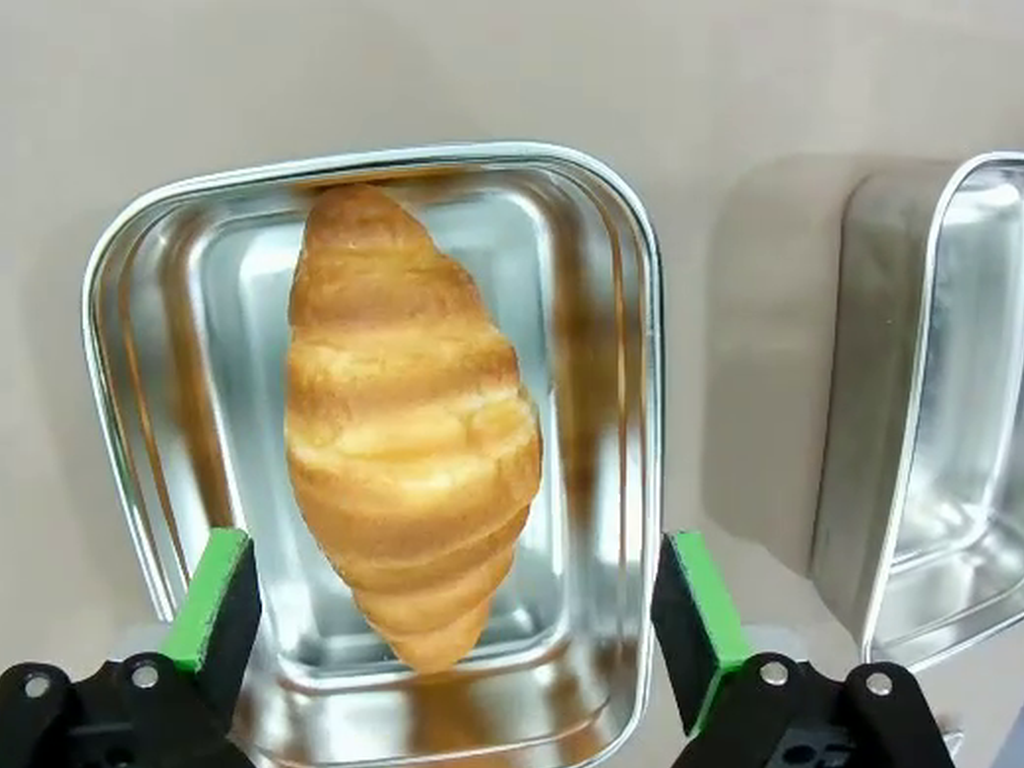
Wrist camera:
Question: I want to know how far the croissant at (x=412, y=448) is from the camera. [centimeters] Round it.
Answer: That's 17 centimeters.

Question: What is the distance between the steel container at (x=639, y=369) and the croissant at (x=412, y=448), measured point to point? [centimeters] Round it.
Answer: Somewhere around 6 centimeters.

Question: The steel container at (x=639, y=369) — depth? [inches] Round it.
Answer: Looks like 7 inches.

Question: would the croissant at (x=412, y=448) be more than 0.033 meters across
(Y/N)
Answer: Y.

